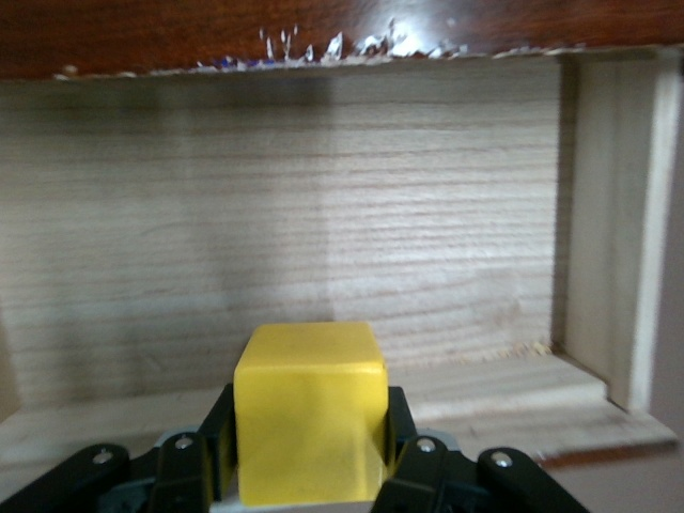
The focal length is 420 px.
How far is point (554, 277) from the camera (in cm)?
23.3
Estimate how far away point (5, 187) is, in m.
0.197
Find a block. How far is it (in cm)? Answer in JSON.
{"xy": [311, 412], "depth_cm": 13.4}
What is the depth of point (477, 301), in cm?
23.1
